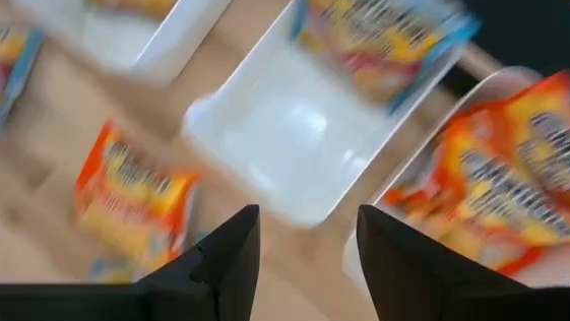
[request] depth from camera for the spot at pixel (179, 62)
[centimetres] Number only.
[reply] 32.9
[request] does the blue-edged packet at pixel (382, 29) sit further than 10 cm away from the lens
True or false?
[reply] True.
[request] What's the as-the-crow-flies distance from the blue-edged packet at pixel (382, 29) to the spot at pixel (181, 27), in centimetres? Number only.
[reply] 17.4
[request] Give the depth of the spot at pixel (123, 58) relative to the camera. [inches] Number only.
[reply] 13.8
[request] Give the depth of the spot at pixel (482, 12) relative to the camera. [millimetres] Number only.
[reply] 338
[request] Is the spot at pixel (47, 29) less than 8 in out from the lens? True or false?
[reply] False.
